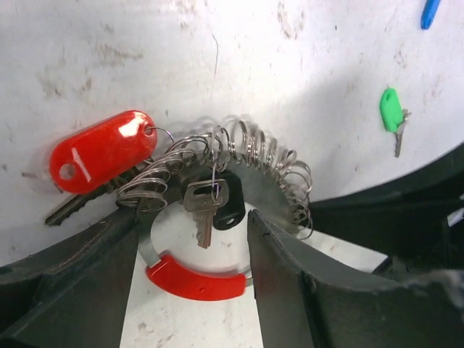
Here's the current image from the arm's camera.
In the left-right direction, how far is the red key located at (97,154) from the fingers, in cm?
3.6 centimetres left
The green plastic-capped key located at (391,112) - right of the hand or not?
Yes
